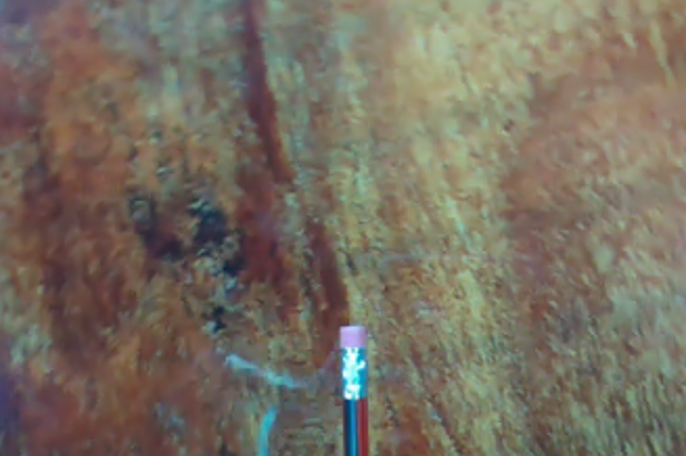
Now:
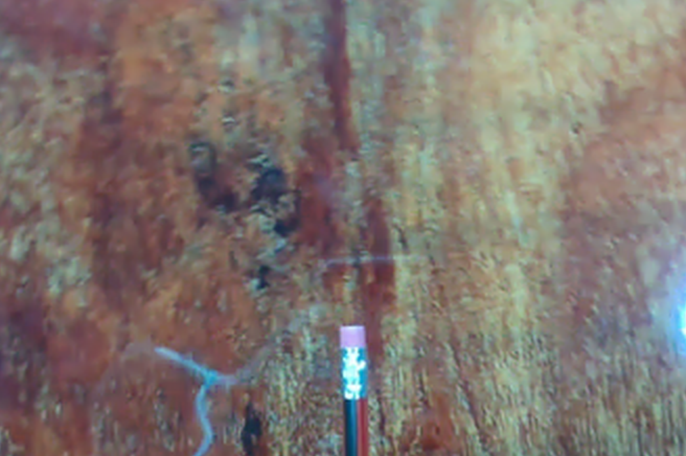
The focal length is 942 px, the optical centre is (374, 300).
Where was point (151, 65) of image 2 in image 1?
[80, 129]
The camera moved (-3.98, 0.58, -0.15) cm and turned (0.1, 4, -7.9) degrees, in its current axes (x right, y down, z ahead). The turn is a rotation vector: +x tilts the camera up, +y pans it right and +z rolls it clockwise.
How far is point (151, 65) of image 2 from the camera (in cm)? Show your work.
Match in image 1: (80, 129)
Lens distortion: small
With the camera's turn undone = (80, 129) rotated by (-0.1, -4, 7.9) degrees = (34, 82)
Shift in x = 34 - 151 = -117 px
Pixels from centre = 34 - 374 = -340 px
Depth = (focal length * move right - pixels from centre * move ahead) / shift = (942 * (-3.98) - (-340) * (-0.15)) / (-117) = (-3749.16 - 51) / (-117) = -3800.16 / (-117) = 32.5 cm
